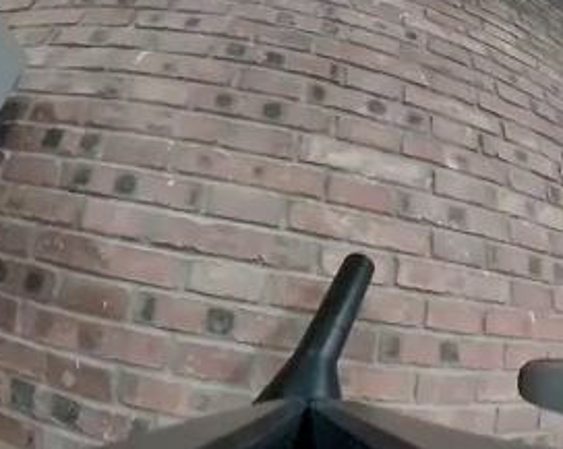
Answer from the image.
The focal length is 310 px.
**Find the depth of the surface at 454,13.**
Depth: 26.7 inches.

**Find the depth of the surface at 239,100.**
Depth: 20.2 inches.

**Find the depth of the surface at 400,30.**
Depth: 24.4 inches.

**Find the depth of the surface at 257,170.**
Depth: 18.9 inches.

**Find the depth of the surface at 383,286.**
Depth: 17.7 inches.

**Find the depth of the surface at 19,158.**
Depth: 17.4 inches.

